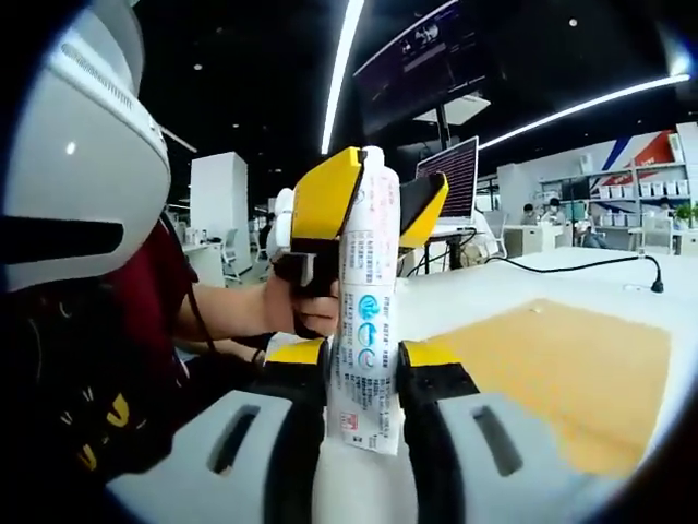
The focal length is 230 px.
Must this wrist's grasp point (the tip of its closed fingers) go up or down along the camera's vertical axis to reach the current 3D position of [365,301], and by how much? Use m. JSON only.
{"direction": "up", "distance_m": 0.031}

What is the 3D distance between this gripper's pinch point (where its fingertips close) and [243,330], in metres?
0.183

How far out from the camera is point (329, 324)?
0.191 m

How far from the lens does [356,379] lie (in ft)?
0.298

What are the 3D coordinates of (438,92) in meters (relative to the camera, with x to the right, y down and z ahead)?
(0.247, -0.466, 0.559)

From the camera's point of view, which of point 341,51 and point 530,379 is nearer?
point 530,379

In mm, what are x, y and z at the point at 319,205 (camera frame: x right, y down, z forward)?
(-17, -17, 96)

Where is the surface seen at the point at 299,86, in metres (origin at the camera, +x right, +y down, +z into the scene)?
(-0.807, -2.183, 2.563)

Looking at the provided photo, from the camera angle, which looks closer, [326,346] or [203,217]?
[326,346]

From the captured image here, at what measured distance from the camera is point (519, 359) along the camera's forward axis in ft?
0.429

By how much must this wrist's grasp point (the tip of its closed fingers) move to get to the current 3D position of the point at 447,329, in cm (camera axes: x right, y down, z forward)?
(10.3, 5.1, 13.6)

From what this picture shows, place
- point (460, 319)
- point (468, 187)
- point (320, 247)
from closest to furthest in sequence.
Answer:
point (320, 247)
point (460, 319)
point (468, 187)

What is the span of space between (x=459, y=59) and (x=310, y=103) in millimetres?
3173

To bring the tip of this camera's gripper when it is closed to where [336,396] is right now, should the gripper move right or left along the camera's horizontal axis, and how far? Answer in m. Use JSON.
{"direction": "left", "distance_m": 0.021}

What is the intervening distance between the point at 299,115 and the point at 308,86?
71.0 cm

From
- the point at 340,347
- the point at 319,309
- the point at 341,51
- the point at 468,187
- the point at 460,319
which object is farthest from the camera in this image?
the point at 341,51

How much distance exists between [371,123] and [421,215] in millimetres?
877

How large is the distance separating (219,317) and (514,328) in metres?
0.327

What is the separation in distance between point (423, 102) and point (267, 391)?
2.590ft

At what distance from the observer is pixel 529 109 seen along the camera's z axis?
2613 millimetres

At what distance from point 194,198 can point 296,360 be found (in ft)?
14.952

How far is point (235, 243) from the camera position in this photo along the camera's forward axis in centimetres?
364.4

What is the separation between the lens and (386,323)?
0.312 feet

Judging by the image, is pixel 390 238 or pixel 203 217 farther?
pixel 203 217

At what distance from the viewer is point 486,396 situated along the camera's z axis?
0.055 metres

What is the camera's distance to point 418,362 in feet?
0.280

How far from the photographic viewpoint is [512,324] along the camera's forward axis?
0.190 m
